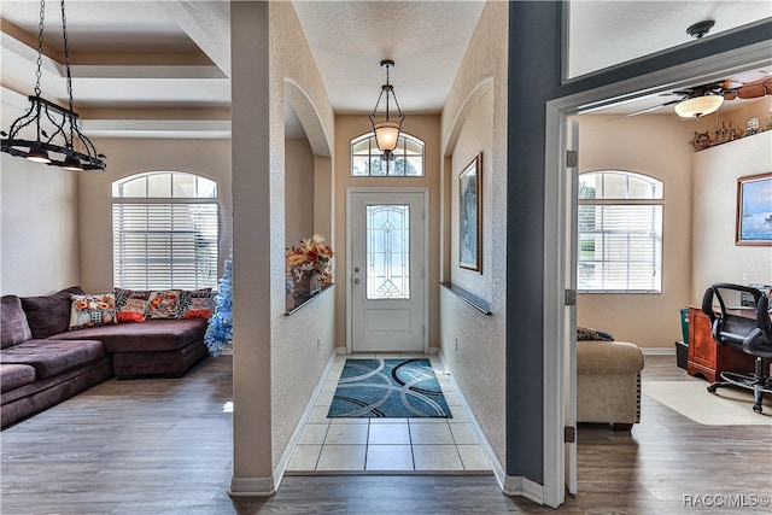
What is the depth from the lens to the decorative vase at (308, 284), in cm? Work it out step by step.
Opposite edges: (292, 283), (320, 283)
Real span across the view ≈ 26.1 cm
Apparent span = 320 − 292 = 28 px
Focal length ≈ 400 px
Depth = focal length × real span / apparent span = 400 × 26.1 / 28 = 372.9 cm
